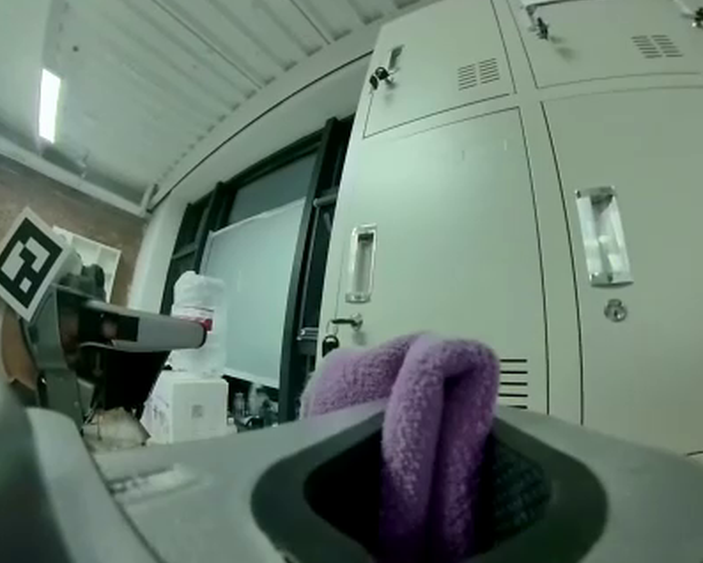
Prompt: Report the depth value at pixel (280,261). I need it in m. Digits only.
Response: 1.911

Prompt: Less than 0.1 metres from the camera: is that where pixel (680,259) is?
Response: no

Prompt: How far is pixel (680,259) from pixel (647,363) (m)? Digits only.
Response: 0.107

Prompt: Depth to pixel (647,363), please. I need it in m. Digits only.
Response: 0.135

